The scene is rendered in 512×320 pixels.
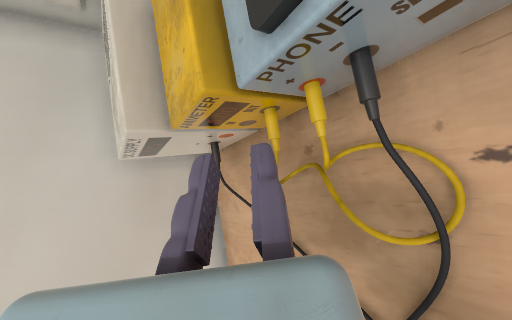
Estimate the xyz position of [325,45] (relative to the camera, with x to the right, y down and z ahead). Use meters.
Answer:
(0.033, -0.054, 0.098)

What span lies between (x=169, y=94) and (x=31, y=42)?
0.26m

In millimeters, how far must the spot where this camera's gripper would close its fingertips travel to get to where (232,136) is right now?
141

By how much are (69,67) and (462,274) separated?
458 mm

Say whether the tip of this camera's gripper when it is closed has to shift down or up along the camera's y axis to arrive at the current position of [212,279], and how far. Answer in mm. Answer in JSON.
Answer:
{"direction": "down", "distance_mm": 34}

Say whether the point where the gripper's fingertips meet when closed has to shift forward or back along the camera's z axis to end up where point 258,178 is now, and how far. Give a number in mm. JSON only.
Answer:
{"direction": "back", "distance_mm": 24}

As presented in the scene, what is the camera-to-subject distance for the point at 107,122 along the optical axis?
12.00 inches

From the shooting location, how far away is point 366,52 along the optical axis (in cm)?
10.9

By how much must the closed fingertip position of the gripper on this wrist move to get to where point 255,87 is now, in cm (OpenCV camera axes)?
(0.2, -4.3, 1.0)

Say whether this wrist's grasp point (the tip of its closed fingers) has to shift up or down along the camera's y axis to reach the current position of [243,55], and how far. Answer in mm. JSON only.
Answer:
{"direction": "up", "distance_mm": 57}

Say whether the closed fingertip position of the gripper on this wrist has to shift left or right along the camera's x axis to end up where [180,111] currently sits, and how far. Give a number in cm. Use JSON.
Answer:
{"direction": "left", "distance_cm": 5.5}

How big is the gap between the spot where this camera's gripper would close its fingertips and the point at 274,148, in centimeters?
5.8

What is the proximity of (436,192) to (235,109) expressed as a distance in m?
0.14

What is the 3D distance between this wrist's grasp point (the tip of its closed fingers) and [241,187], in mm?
185

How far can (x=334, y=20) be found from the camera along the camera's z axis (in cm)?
8.2

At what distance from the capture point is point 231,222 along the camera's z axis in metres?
0.33

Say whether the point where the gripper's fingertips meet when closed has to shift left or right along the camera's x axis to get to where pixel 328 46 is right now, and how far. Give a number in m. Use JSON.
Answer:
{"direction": "right", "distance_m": 0.037}

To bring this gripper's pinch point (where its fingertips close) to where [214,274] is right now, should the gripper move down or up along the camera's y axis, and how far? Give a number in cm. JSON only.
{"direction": "down", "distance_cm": 3.3}

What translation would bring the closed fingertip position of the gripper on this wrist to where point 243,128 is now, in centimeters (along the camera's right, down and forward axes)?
(-1.2, -3.2, 10.7)

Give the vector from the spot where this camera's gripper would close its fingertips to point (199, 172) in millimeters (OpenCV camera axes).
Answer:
(-27, 9, -13)
